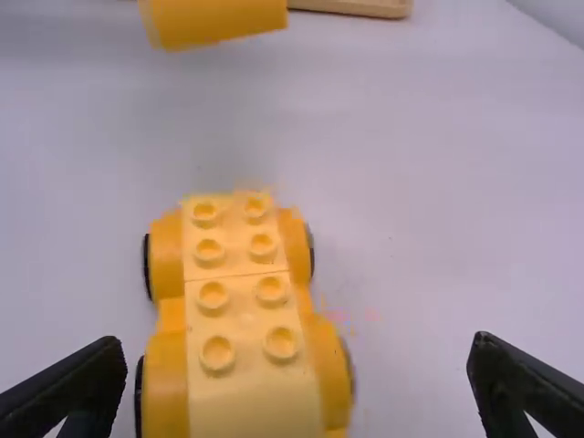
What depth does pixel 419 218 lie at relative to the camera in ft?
0.620

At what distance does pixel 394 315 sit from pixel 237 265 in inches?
2.93

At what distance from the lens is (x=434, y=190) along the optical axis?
20.7cm

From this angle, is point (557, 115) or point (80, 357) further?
point (557, 115)

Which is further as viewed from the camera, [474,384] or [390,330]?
[390,330]

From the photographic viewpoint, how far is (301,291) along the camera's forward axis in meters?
0.122

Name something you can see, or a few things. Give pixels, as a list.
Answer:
- held block (214, 19)

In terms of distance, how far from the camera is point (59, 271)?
0.467 feet

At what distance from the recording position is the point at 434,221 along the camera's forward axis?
18.9 cm

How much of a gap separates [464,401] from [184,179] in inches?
6.25

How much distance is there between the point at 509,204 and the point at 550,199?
32mm

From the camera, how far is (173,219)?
0.406ft

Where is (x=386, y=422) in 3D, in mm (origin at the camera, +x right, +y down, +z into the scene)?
(31, 67, 119)

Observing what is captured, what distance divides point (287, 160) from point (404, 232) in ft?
0.254

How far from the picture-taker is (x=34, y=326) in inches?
4.99

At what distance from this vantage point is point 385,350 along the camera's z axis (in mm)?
137

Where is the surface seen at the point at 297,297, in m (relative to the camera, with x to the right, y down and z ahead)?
(0.002, 0.024, 0.116)
